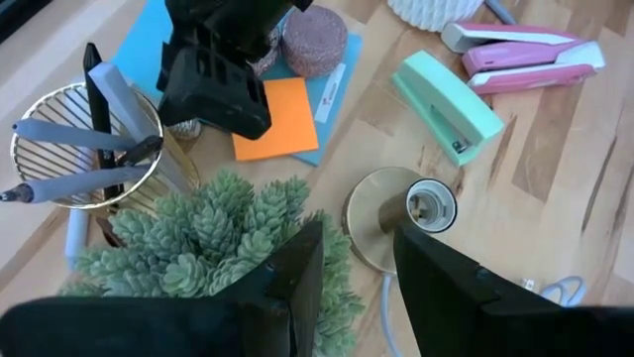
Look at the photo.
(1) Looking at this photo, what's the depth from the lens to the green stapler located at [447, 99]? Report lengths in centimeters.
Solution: ~29.5 cm
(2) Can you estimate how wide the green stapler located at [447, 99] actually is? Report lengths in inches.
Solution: ~2.0 in
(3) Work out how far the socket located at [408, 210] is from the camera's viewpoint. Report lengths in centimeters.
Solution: ~23.1 cm
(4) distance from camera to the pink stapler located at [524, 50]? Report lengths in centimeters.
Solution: ~34.6 cm
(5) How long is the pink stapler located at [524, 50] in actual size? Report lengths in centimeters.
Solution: ~16.0 cm
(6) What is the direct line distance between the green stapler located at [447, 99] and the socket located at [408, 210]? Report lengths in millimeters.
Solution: ~127 mm
